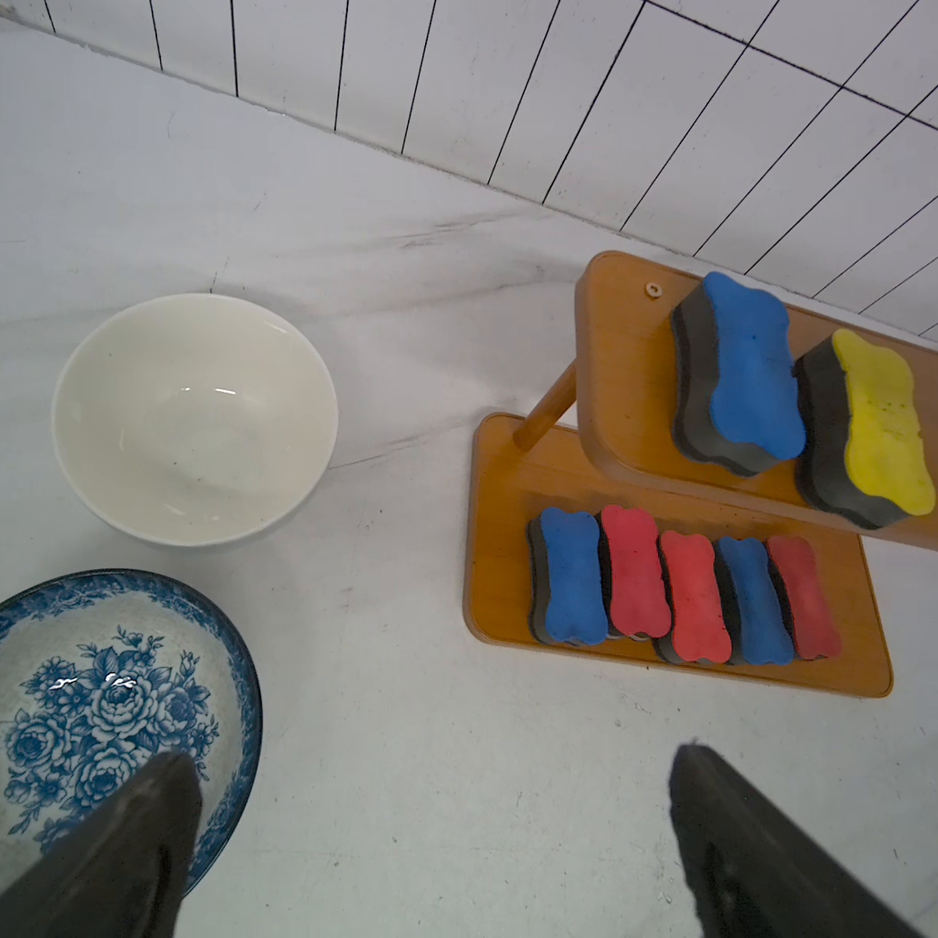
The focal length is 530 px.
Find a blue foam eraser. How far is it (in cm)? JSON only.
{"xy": [561, 532], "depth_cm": 29.7}
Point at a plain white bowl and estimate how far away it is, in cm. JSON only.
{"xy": [197, 418], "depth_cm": 28.8}
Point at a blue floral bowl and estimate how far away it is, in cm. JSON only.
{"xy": [103, 672], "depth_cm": 23.1}
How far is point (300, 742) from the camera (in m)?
0.252
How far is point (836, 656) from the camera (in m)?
0.313
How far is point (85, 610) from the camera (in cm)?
21.5
